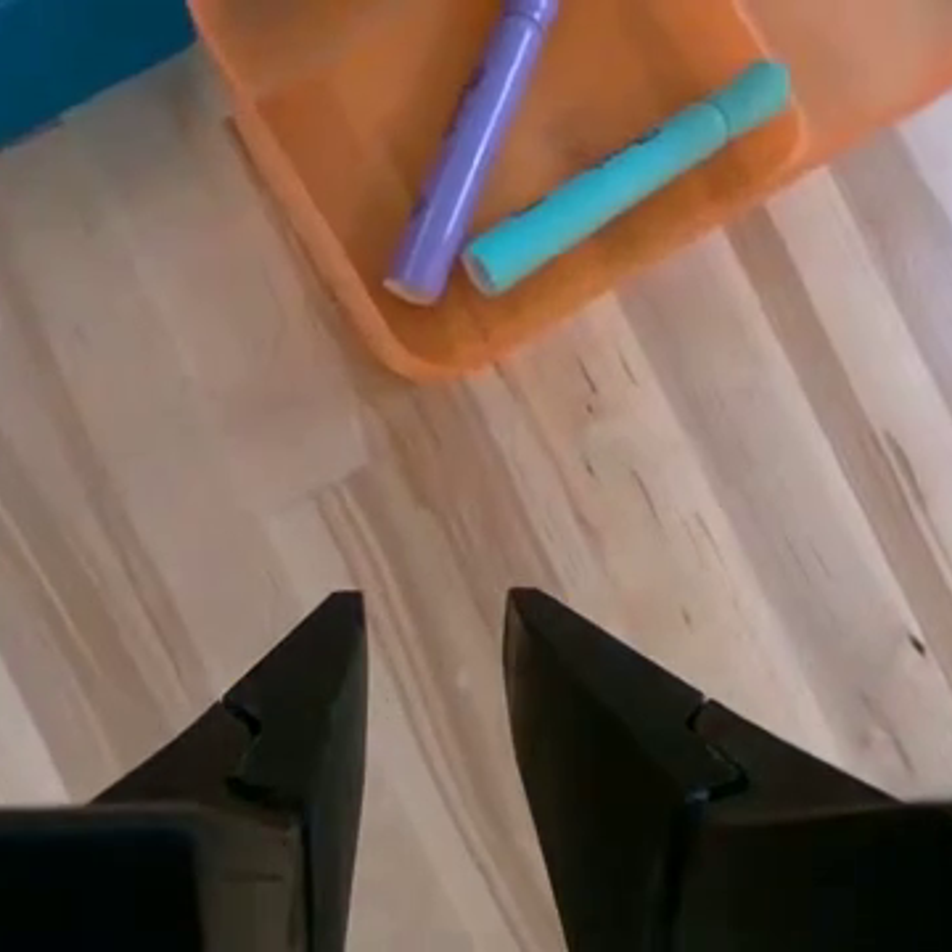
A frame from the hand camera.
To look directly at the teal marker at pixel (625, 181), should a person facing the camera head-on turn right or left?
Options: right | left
left
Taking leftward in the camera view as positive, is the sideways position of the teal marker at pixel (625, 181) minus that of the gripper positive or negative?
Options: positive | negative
negative
